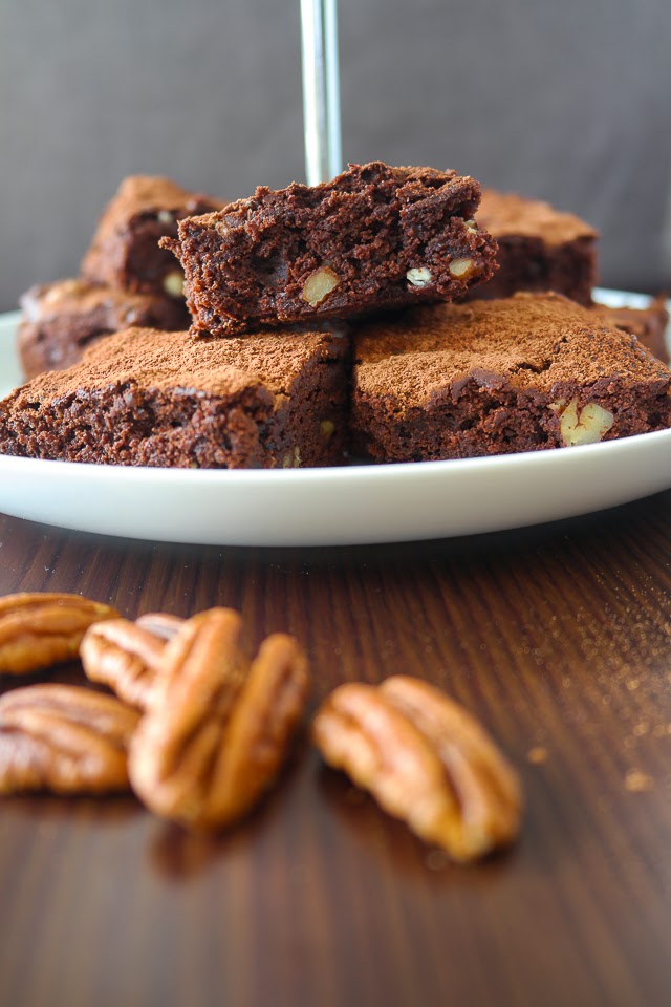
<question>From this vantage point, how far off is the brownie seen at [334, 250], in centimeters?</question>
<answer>27.8</answer>
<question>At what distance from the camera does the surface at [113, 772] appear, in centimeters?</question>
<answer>18.7</answer>
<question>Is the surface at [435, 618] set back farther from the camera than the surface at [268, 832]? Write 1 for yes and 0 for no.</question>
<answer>1</answer>
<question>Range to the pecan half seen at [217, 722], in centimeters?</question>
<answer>19.0</answer>
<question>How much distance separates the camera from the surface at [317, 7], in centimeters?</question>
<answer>33.3</answer>
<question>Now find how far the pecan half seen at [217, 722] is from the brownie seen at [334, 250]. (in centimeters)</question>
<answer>12.2</answer>
